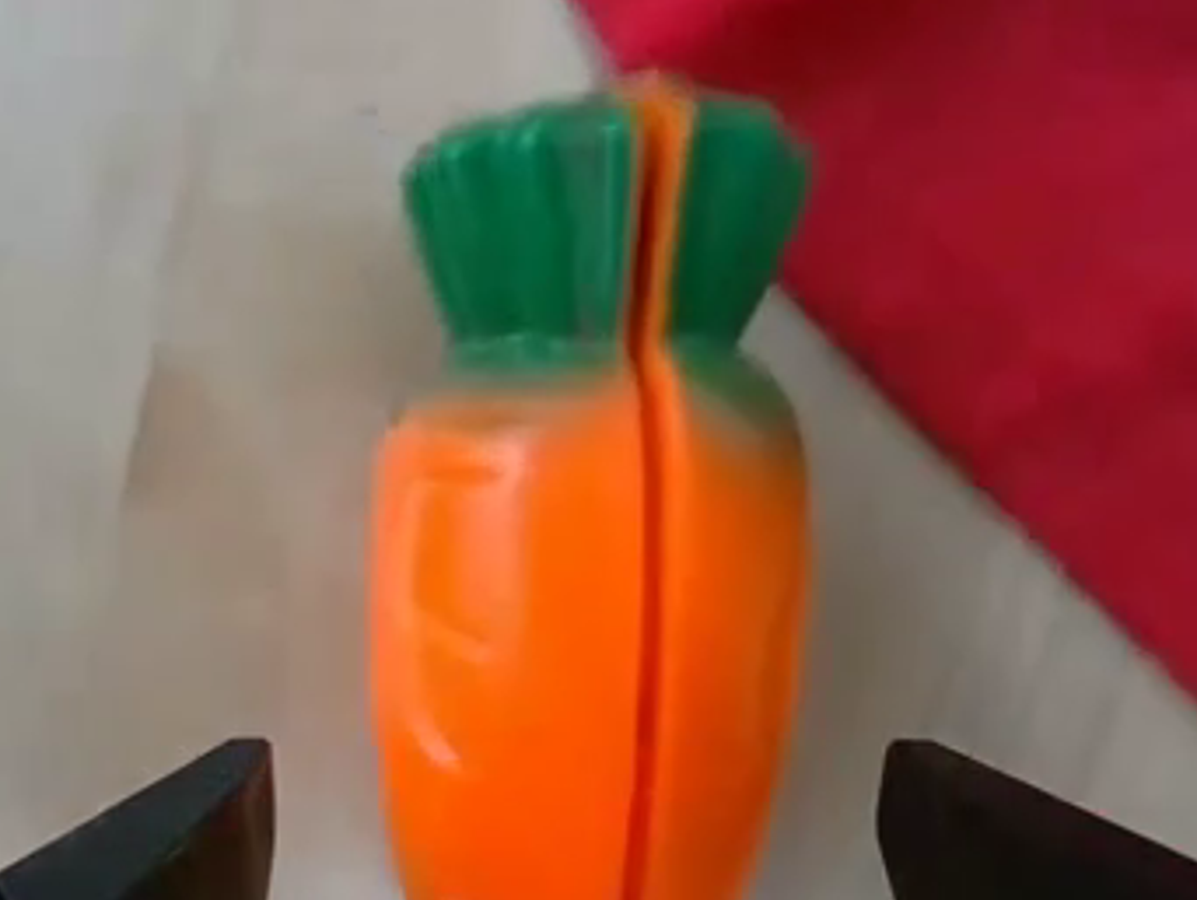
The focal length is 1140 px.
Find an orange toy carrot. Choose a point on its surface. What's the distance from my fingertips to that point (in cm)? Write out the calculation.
Where the fingertips would meet: at (601, 800), depth ≈ 11.0 cm
Orange toy carrot: at (593, 733), depth ≈ 8.7 cm
Forward = object depth − fingertip depth = 8.7 − 11.0 = -2.3 cm
Right of the fingertips ≈ -0.3 cm
Down from the fingertips ≈ -0.9 cm
Distance = √(forward² + right² + down²) = √((-2.3)² + (-0.3)² + (-0.9)²) = 2.5 cm
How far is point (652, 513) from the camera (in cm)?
8.7
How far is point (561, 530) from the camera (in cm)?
8.7
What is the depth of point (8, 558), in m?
0.12
